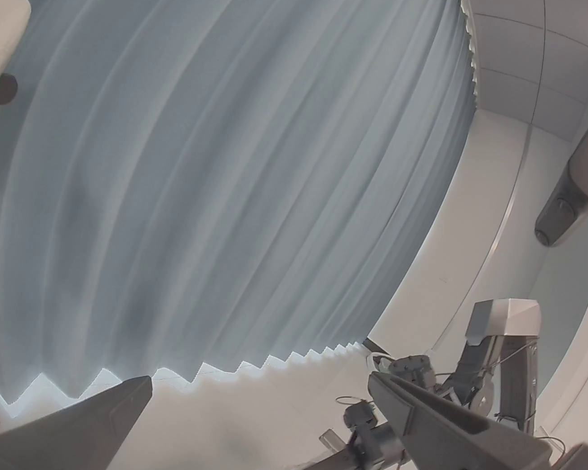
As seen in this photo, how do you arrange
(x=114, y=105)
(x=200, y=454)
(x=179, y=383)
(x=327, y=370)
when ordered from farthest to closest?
1. (x=327, y=370)
2. (x=179, y=383)
3. (x=200, y=454)
4. (x=114, y=105)

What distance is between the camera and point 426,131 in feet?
3.614

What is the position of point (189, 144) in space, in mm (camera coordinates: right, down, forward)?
(-208, -191, 437)

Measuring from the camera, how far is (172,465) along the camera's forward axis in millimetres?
382

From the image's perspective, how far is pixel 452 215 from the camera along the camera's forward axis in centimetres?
177.0

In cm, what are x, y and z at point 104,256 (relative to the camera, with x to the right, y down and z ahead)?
(-34.5, 3.2, 33.9)

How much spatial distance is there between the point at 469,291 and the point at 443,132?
118.9 cm

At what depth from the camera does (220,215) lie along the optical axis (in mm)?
497

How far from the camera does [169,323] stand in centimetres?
51.1

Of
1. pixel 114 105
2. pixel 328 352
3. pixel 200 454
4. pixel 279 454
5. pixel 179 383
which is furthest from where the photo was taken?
pixel 328 352

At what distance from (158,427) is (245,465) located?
0.969 feet

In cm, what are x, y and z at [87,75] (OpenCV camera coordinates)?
(-30.5, -26.7, 24.0)

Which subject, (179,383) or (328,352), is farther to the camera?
(328,352)

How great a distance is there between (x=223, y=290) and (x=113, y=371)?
40.9 cm

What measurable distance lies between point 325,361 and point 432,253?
4.032ft

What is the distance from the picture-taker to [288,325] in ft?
3.199

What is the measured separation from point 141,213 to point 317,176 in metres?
0.492

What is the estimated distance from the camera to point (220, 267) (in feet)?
1.984

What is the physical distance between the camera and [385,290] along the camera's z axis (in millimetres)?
1661

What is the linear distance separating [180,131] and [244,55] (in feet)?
0.704

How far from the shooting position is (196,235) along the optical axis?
0.470 meters

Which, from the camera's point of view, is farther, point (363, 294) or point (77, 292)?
point (363, 294)

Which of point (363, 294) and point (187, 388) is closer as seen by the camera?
point (187, 388)
